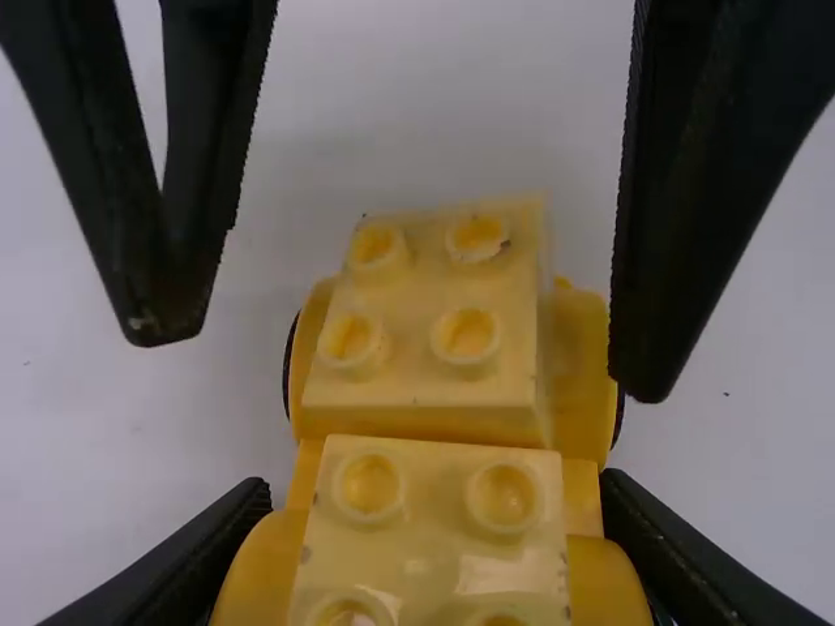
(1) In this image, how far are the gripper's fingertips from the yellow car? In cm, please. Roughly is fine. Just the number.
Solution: 3
